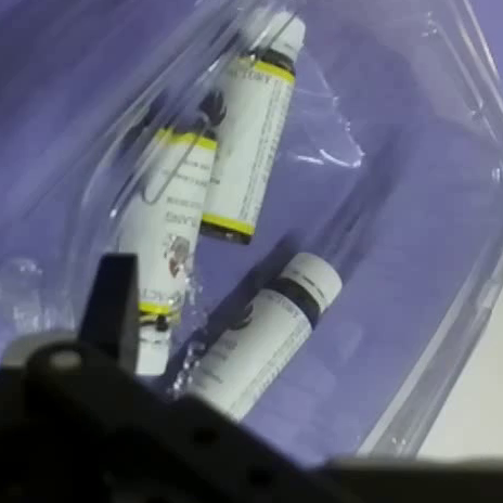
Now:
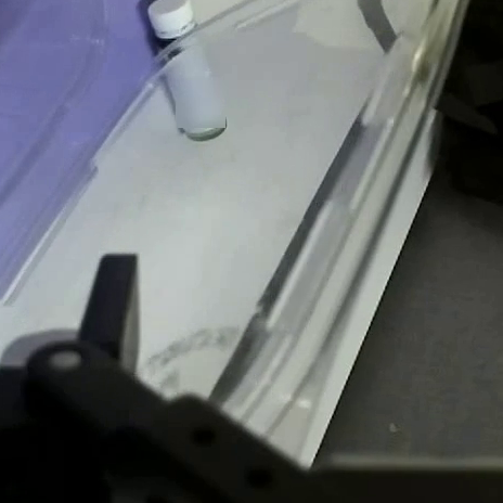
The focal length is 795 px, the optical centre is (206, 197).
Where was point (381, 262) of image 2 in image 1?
out of view
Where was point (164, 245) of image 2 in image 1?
out of view
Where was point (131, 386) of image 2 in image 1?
on the gripper
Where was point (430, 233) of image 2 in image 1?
out of view
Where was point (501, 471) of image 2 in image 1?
on the gripper
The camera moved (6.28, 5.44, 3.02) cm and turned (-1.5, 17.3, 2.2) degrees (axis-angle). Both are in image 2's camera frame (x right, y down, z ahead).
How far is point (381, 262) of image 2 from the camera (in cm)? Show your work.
In image 1: out of view, so can't triangulate
Estimated depth: about 72.8 cm
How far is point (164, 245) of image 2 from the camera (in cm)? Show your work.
In image 1: out of view, so can't triangulate
Estimated depth: about 44.6 cm
